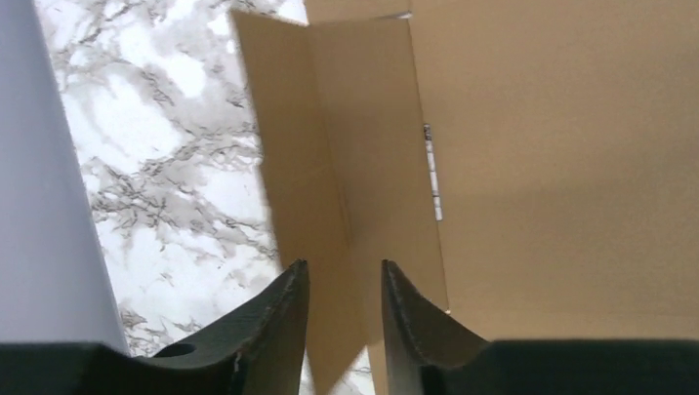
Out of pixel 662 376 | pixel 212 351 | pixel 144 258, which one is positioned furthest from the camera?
pixel 144 258

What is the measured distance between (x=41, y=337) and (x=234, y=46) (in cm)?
35.4

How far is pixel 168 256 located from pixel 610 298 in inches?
13.67

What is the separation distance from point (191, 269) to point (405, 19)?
27.2 centimetres

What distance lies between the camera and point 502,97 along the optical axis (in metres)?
0.231

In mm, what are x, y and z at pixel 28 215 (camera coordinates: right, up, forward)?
(-316, -18, 424)

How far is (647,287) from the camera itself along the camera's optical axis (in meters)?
0.216

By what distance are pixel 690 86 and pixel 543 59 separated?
67mm

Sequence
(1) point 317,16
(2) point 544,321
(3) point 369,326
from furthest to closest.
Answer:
(3) point 369,326, (1) point 317,16, (2) point 544,321

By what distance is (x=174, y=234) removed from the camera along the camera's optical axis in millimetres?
375

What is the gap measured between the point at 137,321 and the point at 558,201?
407mm

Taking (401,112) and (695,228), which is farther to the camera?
(401,112)

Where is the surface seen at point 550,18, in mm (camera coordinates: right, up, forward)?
(102, 91, 213)

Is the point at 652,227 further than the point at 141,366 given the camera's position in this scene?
Yes

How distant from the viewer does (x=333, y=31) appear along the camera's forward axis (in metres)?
0.269

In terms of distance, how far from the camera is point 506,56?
22.6cm

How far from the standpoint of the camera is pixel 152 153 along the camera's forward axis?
0.366m

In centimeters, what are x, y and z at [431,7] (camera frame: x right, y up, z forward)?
(4.6, 10.7, 23.9)

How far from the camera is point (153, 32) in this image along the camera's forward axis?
0.337m

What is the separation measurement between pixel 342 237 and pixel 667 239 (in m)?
0.187

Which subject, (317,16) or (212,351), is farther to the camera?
(317,16)

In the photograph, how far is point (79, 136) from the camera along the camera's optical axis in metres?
0.405

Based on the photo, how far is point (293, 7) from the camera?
0.278 metres
